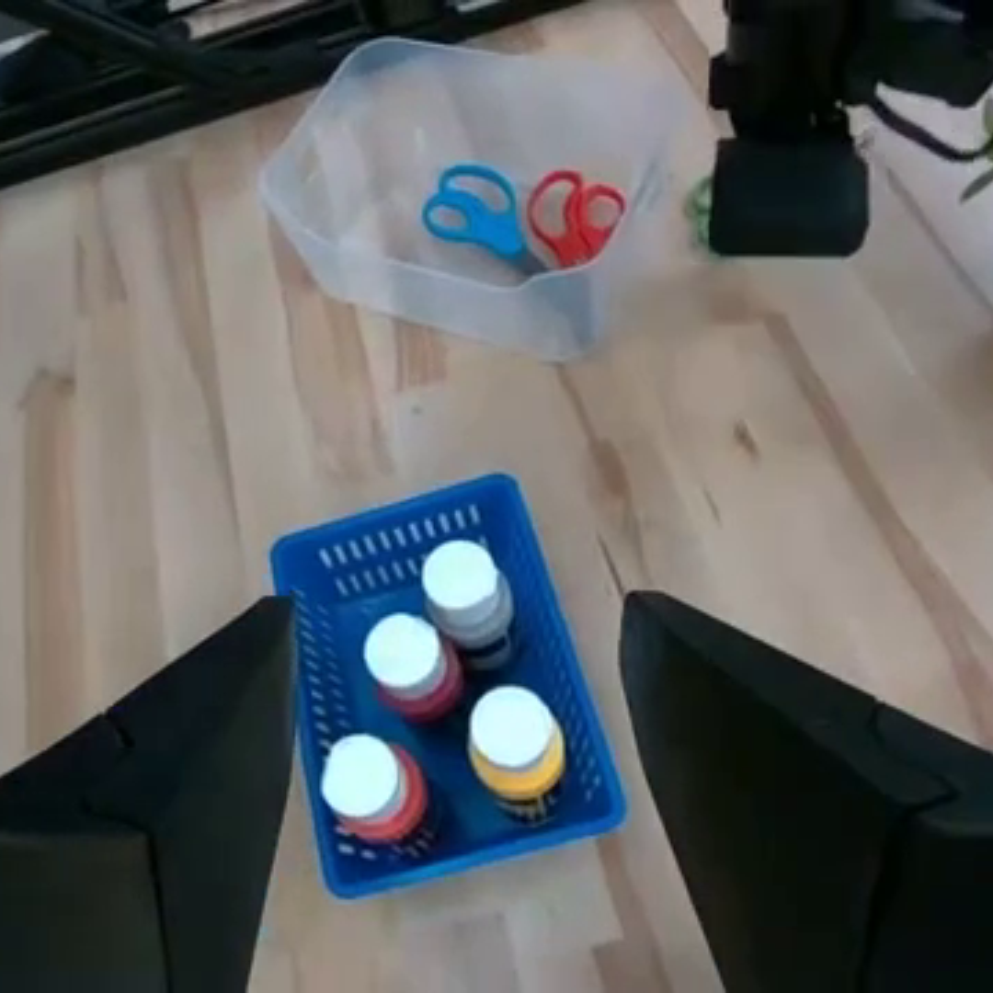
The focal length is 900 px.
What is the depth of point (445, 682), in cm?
33.1
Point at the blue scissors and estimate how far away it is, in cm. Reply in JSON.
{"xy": [464, 219], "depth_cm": 55.0}
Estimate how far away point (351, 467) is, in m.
0.481
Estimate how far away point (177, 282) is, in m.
0.573
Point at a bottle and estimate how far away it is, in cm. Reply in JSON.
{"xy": [470, 608], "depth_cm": 32.4}
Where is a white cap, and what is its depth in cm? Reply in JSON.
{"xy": [514, 721], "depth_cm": 29.8}
